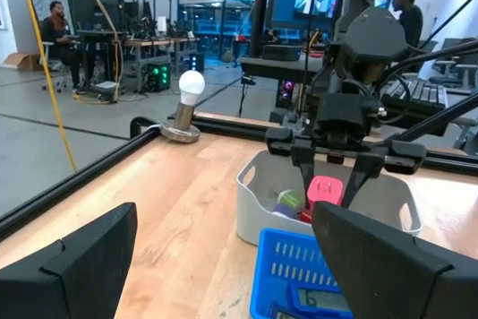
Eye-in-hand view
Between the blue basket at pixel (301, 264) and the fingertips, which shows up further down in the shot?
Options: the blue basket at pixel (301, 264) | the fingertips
the blue basket at pixel (301, 264)
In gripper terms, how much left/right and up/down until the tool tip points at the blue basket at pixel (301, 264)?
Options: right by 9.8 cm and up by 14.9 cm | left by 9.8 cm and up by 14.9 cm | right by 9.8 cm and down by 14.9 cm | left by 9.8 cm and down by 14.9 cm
right by 9.8 cm and down by 14.9 cm
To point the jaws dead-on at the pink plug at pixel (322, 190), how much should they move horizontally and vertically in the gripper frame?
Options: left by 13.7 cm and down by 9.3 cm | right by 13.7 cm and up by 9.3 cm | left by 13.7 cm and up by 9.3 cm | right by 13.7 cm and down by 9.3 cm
right by 13.7 cm and down by 9.3 cm
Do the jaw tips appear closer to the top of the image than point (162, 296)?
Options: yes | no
yes
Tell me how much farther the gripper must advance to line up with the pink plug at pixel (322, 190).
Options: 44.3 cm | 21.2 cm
21.2 cm
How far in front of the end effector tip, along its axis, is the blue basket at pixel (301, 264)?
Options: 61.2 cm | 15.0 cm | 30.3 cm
15.0 cm
